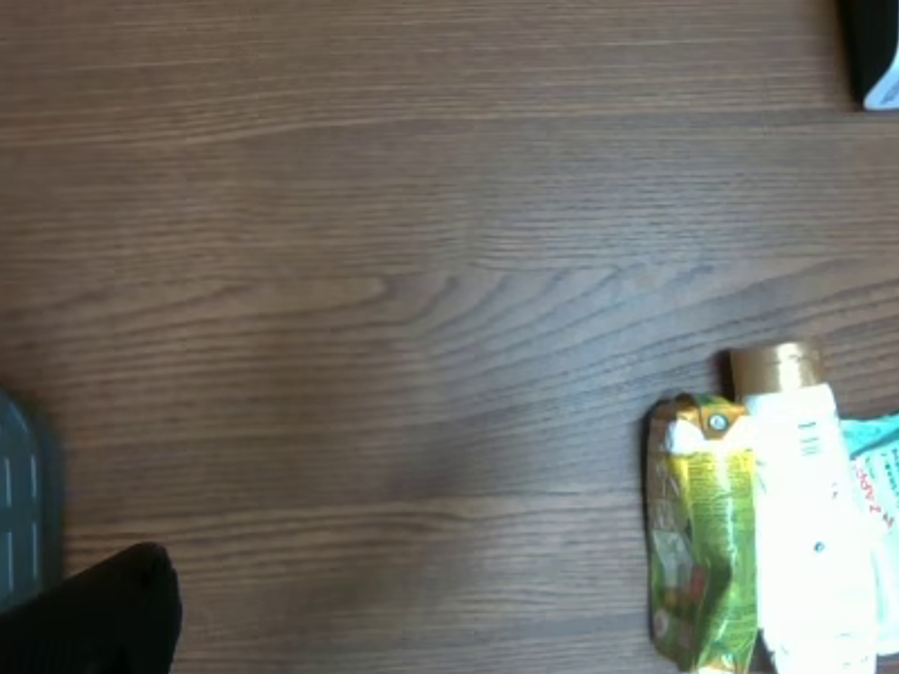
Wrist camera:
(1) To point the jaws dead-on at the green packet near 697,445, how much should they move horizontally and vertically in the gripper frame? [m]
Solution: 0.073 right; 0.139 down
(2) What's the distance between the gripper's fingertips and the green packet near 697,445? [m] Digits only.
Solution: 0.277
